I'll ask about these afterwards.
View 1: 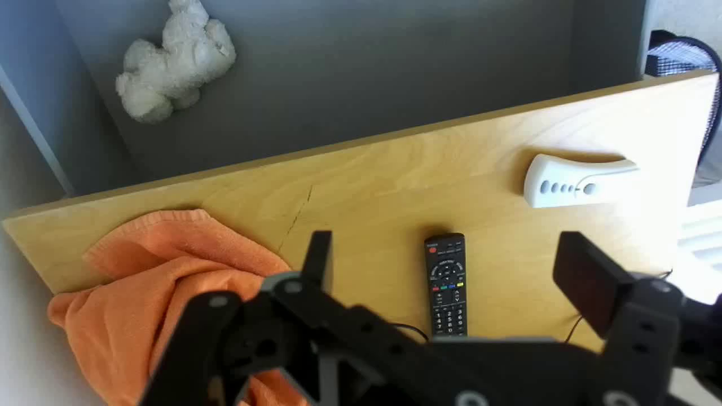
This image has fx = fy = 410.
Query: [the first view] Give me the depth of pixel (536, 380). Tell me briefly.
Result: It's 8.4 cm away.
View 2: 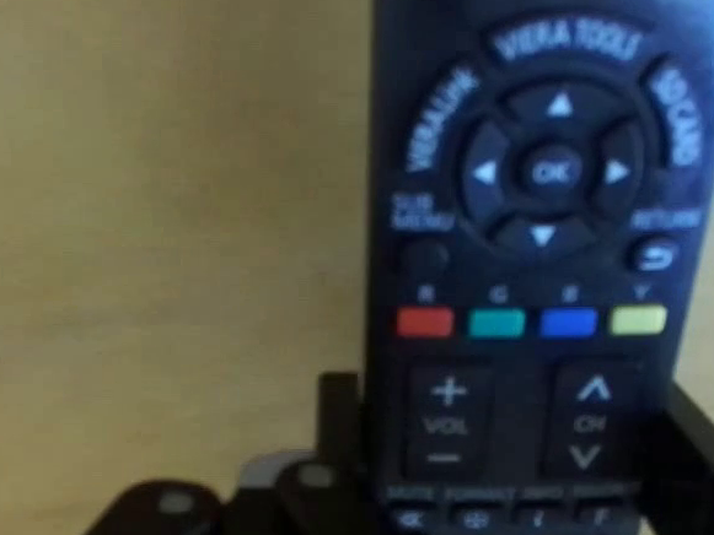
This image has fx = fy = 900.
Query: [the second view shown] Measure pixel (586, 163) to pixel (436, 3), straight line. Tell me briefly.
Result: Around 3.0 cm.
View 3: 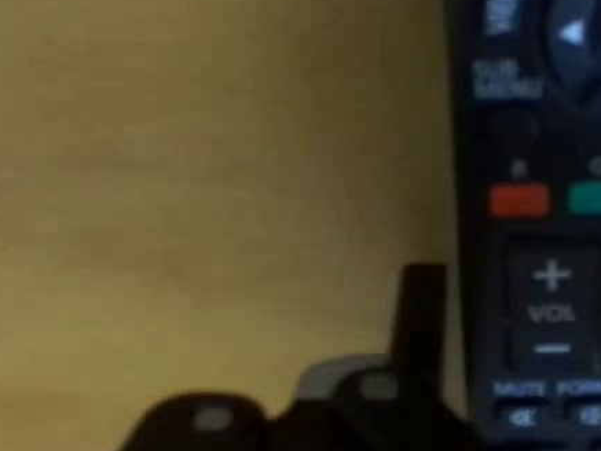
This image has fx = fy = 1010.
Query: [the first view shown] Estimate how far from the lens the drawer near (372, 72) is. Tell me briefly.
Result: Around 64.5 cm.
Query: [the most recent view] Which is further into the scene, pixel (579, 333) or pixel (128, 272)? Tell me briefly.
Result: Farther: pixel (128, 272)
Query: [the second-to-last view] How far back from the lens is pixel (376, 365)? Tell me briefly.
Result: Somewhere near 13.7 cm.
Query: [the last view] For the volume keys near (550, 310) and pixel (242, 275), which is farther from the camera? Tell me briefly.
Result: Pixel (242, 275) sits farther back.
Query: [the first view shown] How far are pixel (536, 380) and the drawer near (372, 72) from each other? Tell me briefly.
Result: That's roughly 61.1 cm.
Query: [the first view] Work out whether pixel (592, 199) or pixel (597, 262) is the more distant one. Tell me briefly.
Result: That's pixel (592, 199).
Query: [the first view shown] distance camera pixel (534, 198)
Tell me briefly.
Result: I'd say 47.2 cm.
